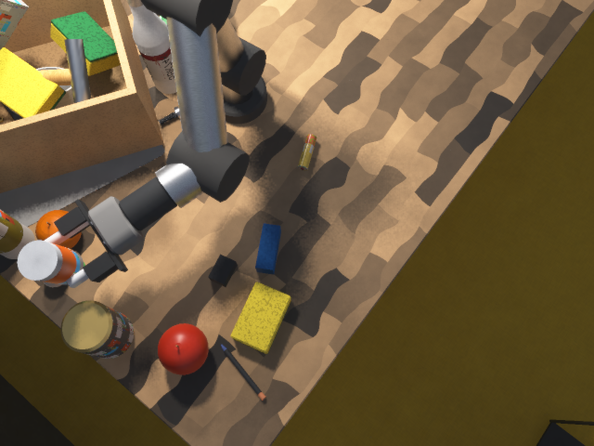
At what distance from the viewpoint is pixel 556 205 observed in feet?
5.80

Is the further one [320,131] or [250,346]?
[320,131]

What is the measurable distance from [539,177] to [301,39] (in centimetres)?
112.7

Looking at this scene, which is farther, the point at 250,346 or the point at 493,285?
the point at 493,285

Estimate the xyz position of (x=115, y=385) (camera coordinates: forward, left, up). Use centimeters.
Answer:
(160.0, 54.4, -48.5)

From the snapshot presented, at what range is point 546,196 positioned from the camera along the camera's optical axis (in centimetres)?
177.8

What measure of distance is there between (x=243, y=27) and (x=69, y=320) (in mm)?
640

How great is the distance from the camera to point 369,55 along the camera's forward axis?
1031mm

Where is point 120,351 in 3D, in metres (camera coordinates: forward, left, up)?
(0.832, 0.275, -0.200)

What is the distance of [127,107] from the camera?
839 millimetres

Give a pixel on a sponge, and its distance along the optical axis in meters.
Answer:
(261, 318), 0.837 meters

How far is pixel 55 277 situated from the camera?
0.71 meters

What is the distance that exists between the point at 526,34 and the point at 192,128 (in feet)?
2.33

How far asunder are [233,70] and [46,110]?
307mm

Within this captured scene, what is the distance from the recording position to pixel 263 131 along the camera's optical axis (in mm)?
980

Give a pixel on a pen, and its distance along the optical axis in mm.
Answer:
[243,373], 834 mm

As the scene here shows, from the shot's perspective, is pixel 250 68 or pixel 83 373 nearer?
pixel 250 68

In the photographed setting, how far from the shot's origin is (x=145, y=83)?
988 millimetres

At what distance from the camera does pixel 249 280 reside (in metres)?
0.89
